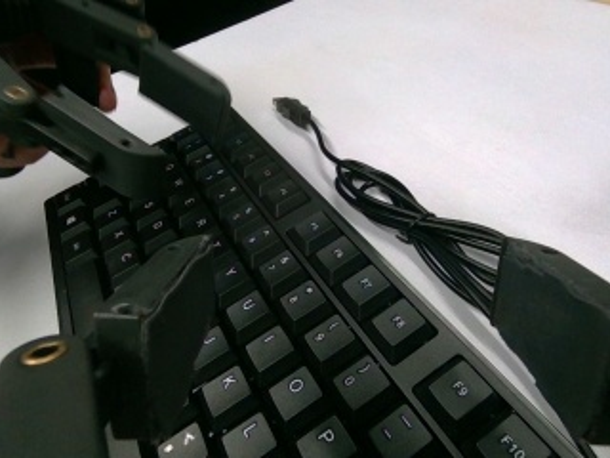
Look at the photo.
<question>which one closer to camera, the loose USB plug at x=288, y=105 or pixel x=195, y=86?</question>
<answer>pixel x=195, y=86</answer>
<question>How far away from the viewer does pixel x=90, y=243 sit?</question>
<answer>20.8 cm</answer>
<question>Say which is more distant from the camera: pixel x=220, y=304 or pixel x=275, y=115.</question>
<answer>pixel x=275, y=115</answer>
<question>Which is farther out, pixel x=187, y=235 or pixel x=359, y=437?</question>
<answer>pixel x=187, y=235</answer>
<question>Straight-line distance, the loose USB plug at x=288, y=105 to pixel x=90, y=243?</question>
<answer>14.7 cm</answer>
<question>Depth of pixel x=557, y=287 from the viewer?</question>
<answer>7.5 cm</answer>
